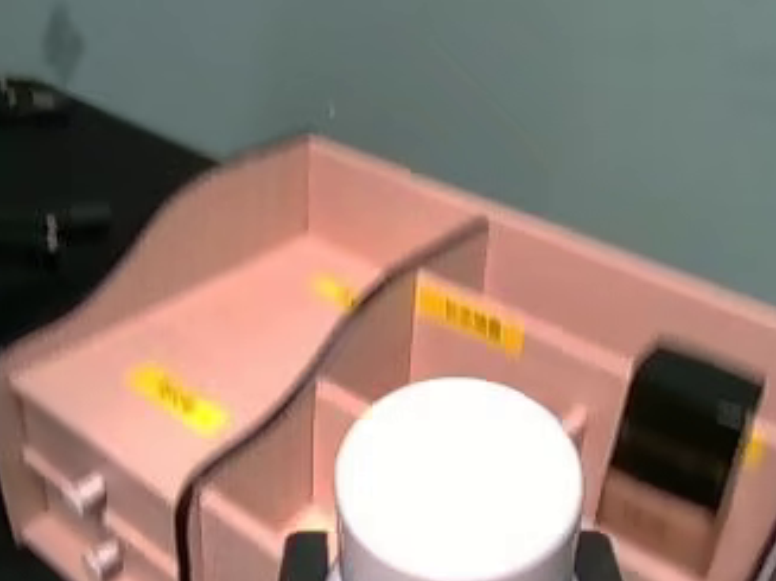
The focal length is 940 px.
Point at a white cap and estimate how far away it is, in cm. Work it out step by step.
Pixel: (461, 487)
Endpoints: (340, 522), (577, 522)
Size in the image = 577 − 340 = 237 px
Actual size ≈ 3.1 cm
Distance from the camera = focal length × actual size / size in the image = 940 × 3.1 / 237 = 12.3 cm
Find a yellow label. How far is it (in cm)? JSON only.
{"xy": [440, 304], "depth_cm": 36.9}
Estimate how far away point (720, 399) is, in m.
0.279
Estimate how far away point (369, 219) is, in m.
0.453
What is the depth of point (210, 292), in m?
0.432
